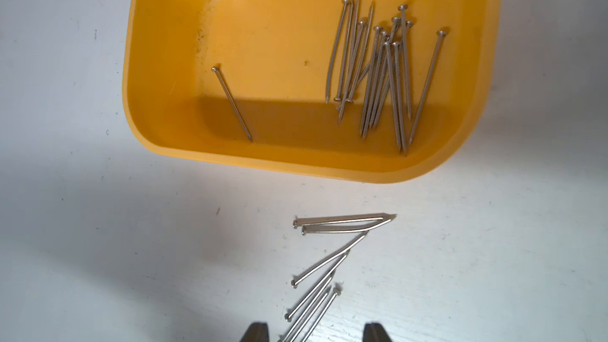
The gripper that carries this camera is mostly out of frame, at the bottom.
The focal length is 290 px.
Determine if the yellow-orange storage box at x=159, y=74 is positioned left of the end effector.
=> yes
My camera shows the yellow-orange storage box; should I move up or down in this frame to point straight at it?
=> Move up in the image.
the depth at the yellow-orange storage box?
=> Maybe 237 mm.
